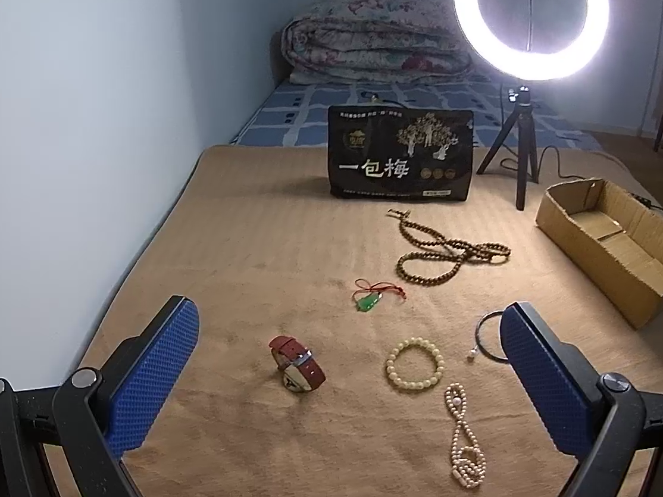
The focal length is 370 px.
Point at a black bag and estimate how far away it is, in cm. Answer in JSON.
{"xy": [382, 150], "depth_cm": 58.0}
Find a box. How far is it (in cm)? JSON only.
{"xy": [634, 255], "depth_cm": 43.9}
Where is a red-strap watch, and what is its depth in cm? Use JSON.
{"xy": [296, 363], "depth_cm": 29.0}
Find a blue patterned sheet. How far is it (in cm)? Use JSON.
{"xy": [293, 116], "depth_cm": 101.1}
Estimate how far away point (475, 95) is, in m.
1.198
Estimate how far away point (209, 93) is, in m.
0.740
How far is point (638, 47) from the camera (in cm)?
152.1
